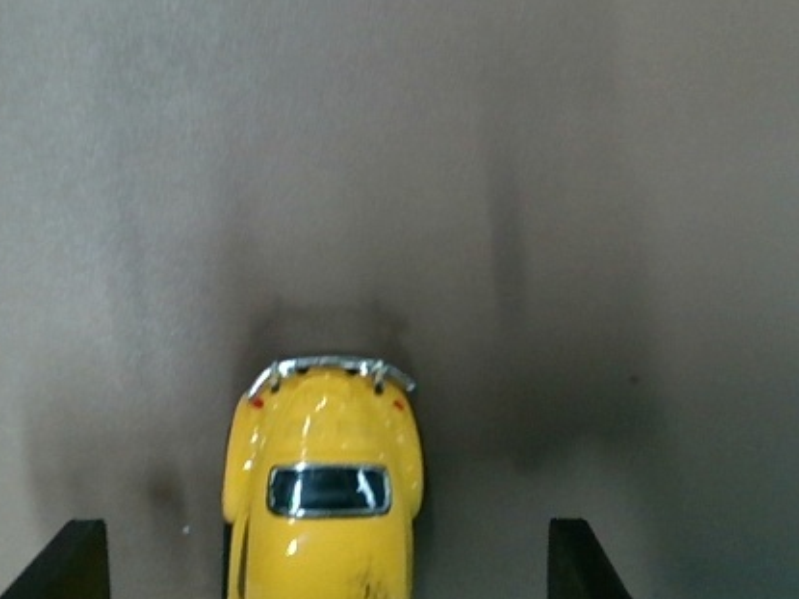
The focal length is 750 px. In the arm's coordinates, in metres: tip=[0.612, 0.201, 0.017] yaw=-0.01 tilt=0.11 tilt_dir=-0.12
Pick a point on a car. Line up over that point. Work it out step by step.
Car: at (318, 530)
Going straight down, the gripper lands at: (330, 533)
Error right in the picture ≈ -0.002 m
Error up in the picture ≈ 0.009 m
Picture right, in the arm's axes = (cos(yaw), sin(yaw)) = (cos(-0.01), sin(-0.01)) = (1.000, -0.010)
Picture up, in the arm's axes = (-sin(yaw), cos(yaw)) = (0.010, 1.000)
Move = error right × picture right + error up × picture up = -0.002 × (1.000, -0.010) + 0.009 × (0.010, 1.000) = (-0.002, 0.009) m
Goal = tip + move = (0.612, 0.201) + (-0.002, 0.009) = (0.610, 0.210) m
Distance to move = √((-0.002)² + 0.009²) = 0.009 m
Already lined up (within 0.02 m)? 0.009 < 0.02, so yes
